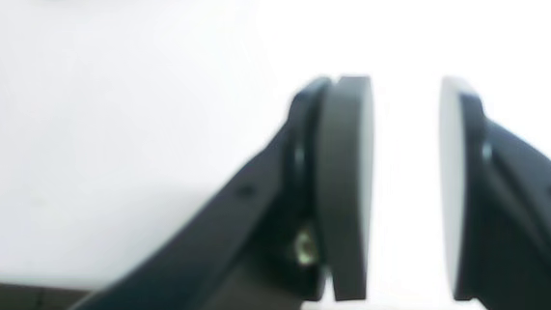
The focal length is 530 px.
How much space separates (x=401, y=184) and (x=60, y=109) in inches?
5.68

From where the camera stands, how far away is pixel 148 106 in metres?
0.234

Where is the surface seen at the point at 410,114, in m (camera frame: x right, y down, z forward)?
(0.054, -0.016, 0.206)

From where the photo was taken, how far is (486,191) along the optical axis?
81 mm

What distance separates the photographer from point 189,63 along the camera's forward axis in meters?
0.235

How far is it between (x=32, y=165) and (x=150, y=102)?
0.052m

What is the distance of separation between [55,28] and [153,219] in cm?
9.8

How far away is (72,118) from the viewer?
24.1 cm

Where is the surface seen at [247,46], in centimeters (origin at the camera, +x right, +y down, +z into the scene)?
(-1.0, -4.6, 23.0)

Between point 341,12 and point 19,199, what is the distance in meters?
0.148

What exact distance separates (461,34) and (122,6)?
0.147 meters

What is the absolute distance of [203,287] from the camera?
0.224 feet

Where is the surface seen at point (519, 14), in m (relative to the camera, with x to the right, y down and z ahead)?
(0.101, -0.059, 0.204)

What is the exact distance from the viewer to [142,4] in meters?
0.247

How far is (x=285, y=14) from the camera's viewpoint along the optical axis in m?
0.230

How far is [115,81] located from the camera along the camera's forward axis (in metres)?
0.241

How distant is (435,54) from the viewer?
0.209 m
